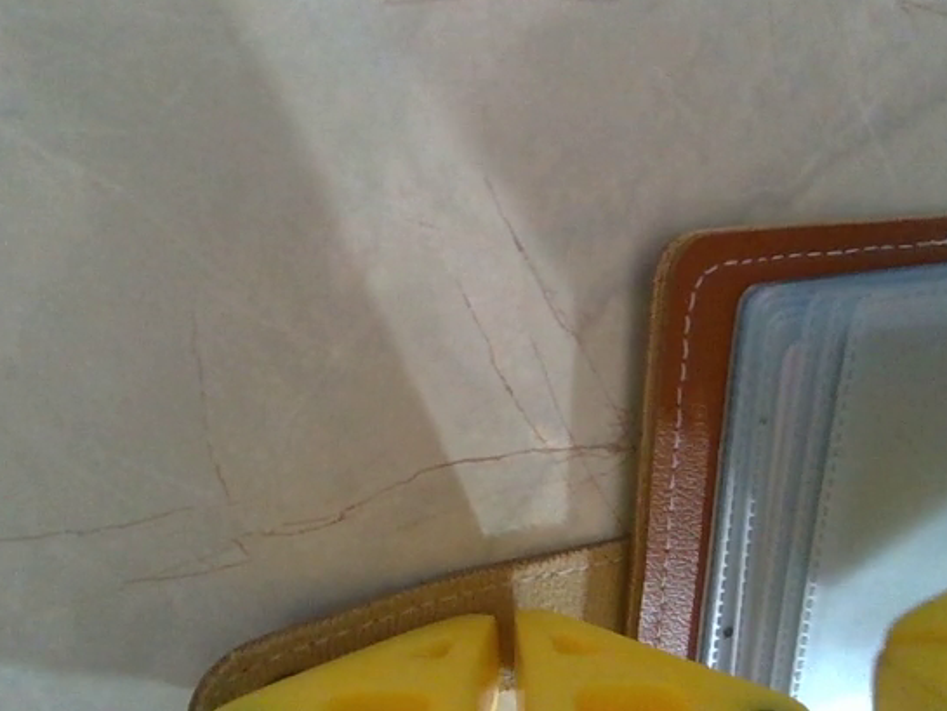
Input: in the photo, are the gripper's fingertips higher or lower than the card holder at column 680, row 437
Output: lower
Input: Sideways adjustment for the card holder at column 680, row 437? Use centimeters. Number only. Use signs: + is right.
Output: +2.2
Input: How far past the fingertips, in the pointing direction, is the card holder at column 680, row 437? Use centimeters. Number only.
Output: 0.6
